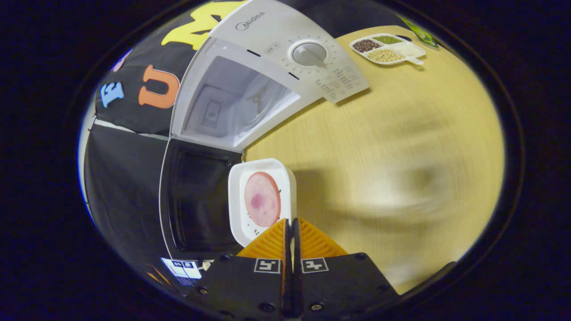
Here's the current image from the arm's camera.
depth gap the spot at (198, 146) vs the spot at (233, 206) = 12 cm
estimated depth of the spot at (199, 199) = 33 cm
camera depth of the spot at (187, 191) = 32 cm
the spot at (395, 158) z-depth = 14 cm
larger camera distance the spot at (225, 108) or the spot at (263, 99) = the spot at (225, 108)
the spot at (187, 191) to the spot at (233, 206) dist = 20 cm
